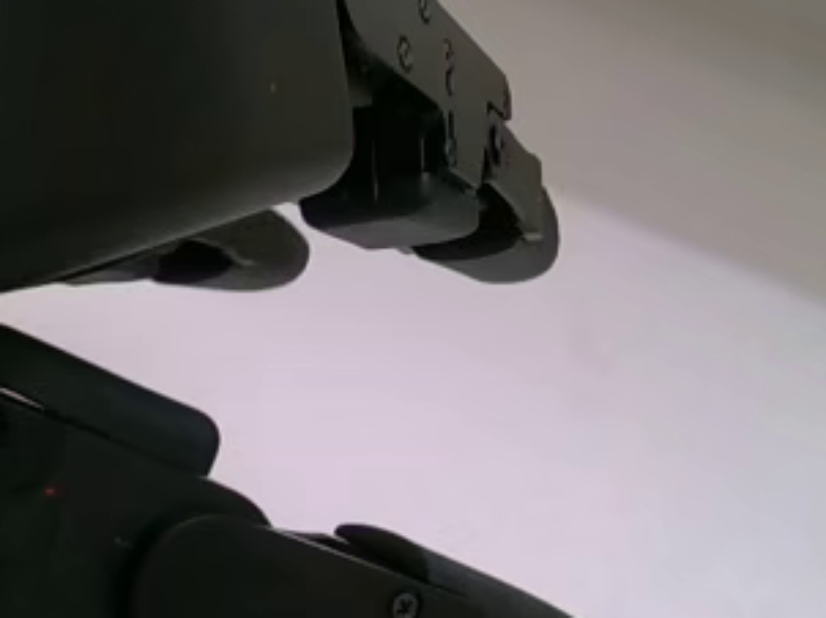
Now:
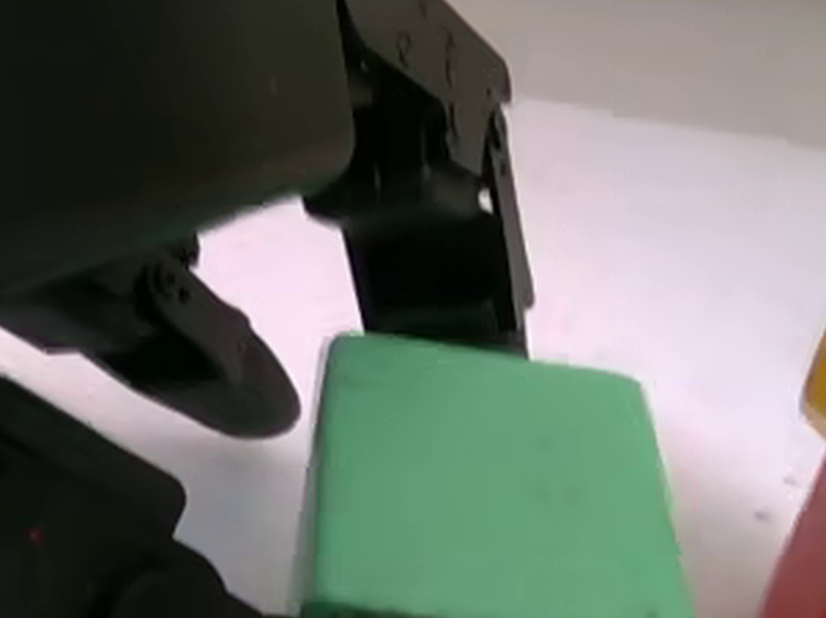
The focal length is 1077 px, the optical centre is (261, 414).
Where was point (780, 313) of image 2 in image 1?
[763, 579]
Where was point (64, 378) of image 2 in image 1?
out of view
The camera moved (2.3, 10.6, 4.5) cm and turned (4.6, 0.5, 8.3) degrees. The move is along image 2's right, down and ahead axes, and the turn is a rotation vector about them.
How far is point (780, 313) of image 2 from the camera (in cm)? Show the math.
Match in image 1: (763, 579)
Lens distortion: small
Without the rotation = (763, 579) rotated by (-4.6, -0.5, -8.3) degrees = (783, 593)
Parallax in y = 593 - 313 = 280 px
Pixels from centre = 593 - 414 = 179 px
Depth = (focal length * move down - pixels from centre * move ahead) / parallax = (1077 * 10.6 - 179 * 4.5) / 280 = (11416.2 - 805.5) / 280 = 10610.7 / 280 = 37.9 cm
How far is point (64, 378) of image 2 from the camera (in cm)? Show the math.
Match in image 1: out of view, so can't triangulate
Depth by eye ~ 25.8 cm
